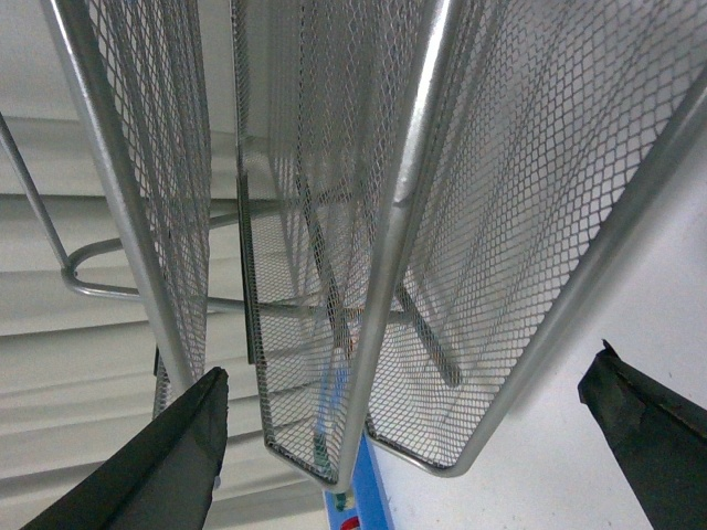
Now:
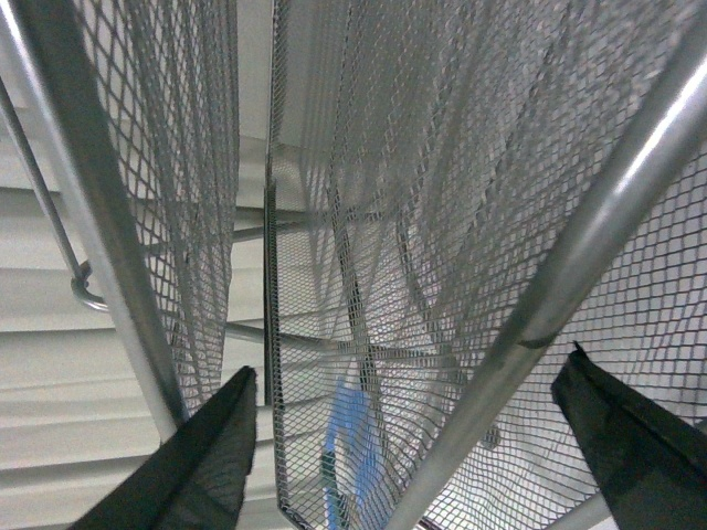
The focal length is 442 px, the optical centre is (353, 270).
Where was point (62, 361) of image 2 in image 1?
[57, 362]
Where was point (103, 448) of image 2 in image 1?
[103, 449]
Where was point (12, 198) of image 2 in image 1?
[1, 203]
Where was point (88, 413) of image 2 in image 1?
[86, 414]
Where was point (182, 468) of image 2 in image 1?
on the gripper
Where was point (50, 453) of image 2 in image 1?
[51, 457]
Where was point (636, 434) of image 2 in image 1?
on the gripper
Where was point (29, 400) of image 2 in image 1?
[27, 404]
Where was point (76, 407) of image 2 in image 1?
[74, 409]
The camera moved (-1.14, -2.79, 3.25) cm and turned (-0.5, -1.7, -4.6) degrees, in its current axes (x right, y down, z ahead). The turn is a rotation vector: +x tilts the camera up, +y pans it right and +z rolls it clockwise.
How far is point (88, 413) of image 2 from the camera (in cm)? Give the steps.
Same point in image 1: (86, 414)
Lens distortion: small
With the camera's turn undone = (86, 414) rotated by (0.5, 1.7, 4.6) degrees = (94, 386)
Disparity in y = 386 − 413 = -27 px
Pixels from centre = 386 − 270 = 116 px
Depth = (focal length × move down − pixels from centre × move ahead) / disparity = (442 × (-2.79) − 116 × 3.25) / (-27) = (-1233.18 − 377) / (-27) = -1610.18 / (-27) = 59.6 cm
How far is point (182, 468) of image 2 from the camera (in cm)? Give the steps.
Same point in image 1: it moves with the camera, so can't triangulate
Depth by eye ≈ 6.8 cm
